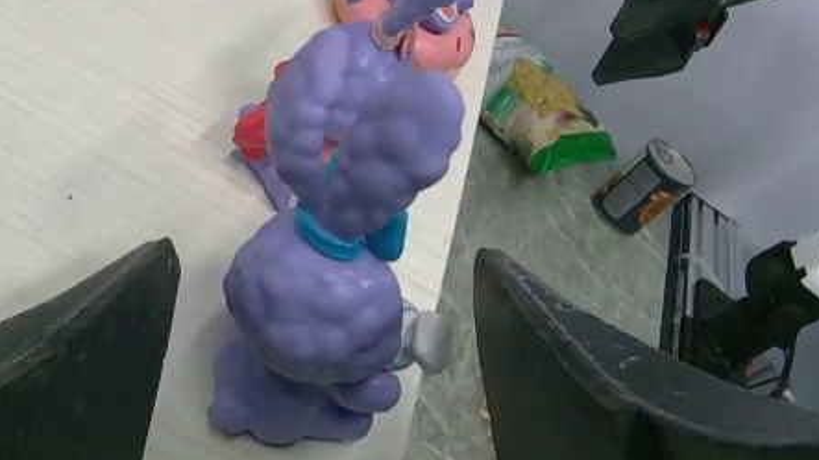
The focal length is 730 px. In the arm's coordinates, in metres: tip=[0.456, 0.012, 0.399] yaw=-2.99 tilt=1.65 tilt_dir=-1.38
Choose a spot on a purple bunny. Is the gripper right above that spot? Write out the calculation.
Purple bunny: at (313, 298)
Going straight down, the gripper lands at: (263, 346)
Gap right in the image: about -0.007 m, ignoring height (the point only appears right of the landing spot because of the viewpoint)
Gap up in the image: about -0.020 m, ignoring height (the point only appears above the landing spot because of the viewpoint)
Image right, in the arm's axes = (cos(yaw), sin(yaw)) = (cos(-2.99), sin(-2.99)) = (-0.989, -0.151)
Image up, in the arm's axes = (-sin(yaw), cos(yaw)) = (0.151, -0.989)
Move = gap right * image right + gap up * image up = -0.007 * (-0.989, -0.151) + (-0.020) * (0.151, -0.989) = (0.004, 0.021) m
New position = tip + move = (0.456, 0.012) + (0.004, 0.021) = (0.460, 0.033) m
Length of the move = sqrt(0.004^2 + 0.021^2) = 0.021 m
Lined up (within 0.02 m)? 0.021 >= 0.02, so no
